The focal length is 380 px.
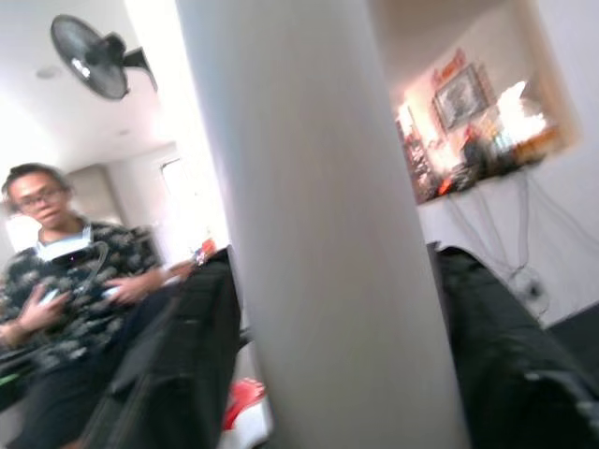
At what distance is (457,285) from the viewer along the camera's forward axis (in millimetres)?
69

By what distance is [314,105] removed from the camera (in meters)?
0.063

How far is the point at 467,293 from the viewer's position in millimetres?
67

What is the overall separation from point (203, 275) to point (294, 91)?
0.040 metres

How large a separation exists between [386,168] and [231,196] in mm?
27

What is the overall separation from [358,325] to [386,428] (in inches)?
0.70

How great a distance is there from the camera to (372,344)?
0.060 m

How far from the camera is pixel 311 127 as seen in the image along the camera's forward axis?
63 millimetres

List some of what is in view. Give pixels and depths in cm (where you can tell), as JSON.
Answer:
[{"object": "seated person", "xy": [65, 271]}, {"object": "leg", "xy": [318, 235], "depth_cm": 6.3}]

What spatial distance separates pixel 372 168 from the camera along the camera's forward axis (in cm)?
6.2

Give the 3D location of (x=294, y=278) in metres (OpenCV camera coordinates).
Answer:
(-0.001, 0.010, 0.065)

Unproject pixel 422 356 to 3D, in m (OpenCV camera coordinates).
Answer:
(0.020, 0.023, 0.062)

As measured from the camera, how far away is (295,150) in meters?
0.063

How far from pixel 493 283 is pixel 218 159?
5.4 cm

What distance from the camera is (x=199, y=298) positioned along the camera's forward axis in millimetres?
74
